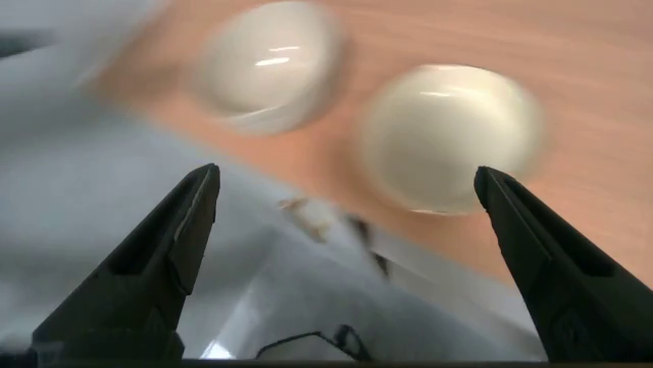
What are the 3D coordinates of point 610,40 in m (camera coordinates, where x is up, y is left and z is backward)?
(0.131, -0.259, -0.303)

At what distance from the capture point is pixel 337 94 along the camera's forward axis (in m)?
0.361

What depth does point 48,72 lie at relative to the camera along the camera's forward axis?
1.533ft

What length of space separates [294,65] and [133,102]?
0.848 feet

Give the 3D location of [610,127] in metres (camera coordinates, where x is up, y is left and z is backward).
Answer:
(0.046, -0.229, -0.267)

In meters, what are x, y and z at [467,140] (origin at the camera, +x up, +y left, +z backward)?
(0.037, -0.121, -0.286)

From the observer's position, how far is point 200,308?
0.945m

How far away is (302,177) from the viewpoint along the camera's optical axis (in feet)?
1.090

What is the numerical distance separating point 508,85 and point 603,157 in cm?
9.3

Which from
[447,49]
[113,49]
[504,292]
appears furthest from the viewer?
[113,49]

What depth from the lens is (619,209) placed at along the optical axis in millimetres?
240

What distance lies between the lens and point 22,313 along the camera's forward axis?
0.564 m

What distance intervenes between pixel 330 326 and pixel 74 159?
77.0 cm

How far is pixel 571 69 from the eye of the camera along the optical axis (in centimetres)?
30.0

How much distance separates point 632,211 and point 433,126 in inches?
6.12

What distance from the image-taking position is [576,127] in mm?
273

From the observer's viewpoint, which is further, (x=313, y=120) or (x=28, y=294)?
(x=28, y=294)

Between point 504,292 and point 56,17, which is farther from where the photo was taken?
point 56,17

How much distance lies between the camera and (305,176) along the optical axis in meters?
0.331

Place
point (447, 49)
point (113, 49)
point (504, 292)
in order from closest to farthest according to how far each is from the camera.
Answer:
point (504, 292)
point (447, 49)
point (113, 49)

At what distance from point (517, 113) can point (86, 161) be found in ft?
2.042

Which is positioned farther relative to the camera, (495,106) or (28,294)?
(28,294)

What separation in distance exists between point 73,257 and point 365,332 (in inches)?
28.52
